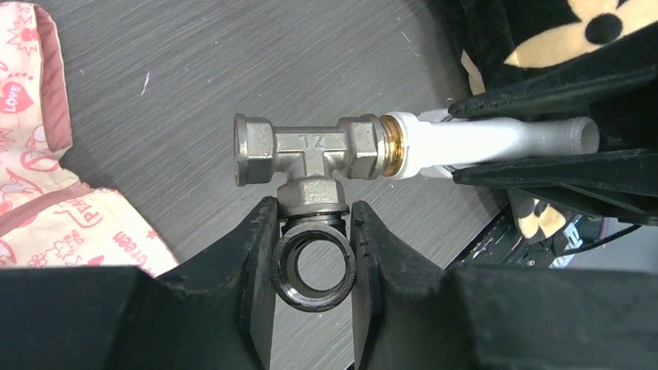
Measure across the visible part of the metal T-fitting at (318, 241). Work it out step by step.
Actual size ≈ 6.2 cm
Edges: (318, 127), (318, 311)
Size in pixels = 311 - 127 = 184 px
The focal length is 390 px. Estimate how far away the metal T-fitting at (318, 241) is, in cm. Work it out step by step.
Depth = focal length × actual size / size in pixels = 390 × 6.2 / 184 = 13.1 cm
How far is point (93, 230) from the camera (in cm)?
34.6
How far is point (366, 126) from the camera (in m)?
0.14
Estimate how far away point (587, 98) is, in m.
0.16
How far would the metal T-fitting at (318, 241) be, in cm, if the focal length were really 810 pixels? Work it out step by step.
Depth = focal length × actual size / size in pixels = 810 × 6.2 / 184 = 27.3 cm
